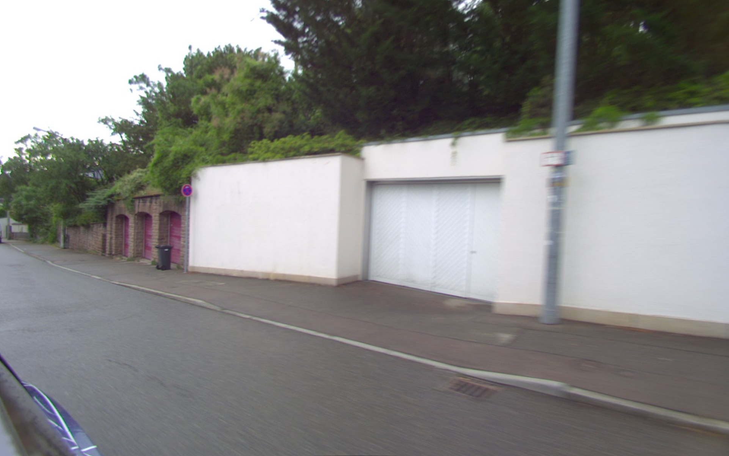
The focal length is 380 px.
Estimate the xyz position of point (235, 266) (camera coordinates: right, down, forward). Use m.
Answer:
(-3.96, 1.15, 11.62)

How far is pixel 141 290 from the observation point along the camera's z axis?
9935mm

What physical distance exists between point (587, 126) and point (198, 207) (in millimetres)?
11691

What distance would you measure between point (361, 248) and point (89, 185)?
27.6 metres

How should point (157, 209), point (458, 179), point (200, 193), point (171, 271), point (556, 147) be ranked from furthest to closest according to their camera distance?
1. point (157, 209)
2. point (171, 271)
3. point (200, 193)
4. point (458, 179)
5. point (556, 147)

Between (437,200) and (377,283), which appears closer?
(437,200)

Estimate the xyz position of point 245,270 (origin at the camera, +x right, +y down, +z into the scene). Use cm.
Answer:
(-353, 123, 1127)

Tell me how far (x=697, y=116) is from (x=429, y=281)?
5.29m

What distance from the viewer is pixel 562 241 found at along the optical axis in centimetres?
557

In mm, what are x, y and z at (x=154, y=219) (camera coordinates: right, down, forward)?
(-9072, -358, 16290)

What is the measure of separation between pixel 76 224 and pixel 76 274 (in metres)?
12.6

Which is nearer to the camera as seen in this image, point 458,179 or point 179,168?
point 458,179

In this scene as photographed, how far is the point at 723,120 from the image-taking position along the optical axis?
15.5 ft

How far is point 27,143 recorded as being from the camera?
44.8 metres

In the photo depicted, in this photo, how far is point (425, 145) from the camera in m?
8.32

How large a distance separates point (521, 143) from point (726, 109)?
8.54ft

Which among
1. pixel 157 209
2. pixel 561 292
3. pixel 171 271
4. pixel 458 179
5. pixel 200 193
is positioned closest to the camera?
pixel 561 292

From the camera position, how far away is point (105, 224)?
21592 mm

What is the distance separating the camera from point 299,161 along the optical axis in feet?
31.8

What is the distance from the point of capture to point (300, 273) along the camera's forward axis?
968 centimetres

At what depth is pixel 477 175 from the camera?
24.9 feet

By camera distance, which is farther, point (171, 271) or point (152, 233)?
point (152, 233)

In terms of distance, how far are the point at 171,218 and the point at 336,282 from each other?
1064 centimetres
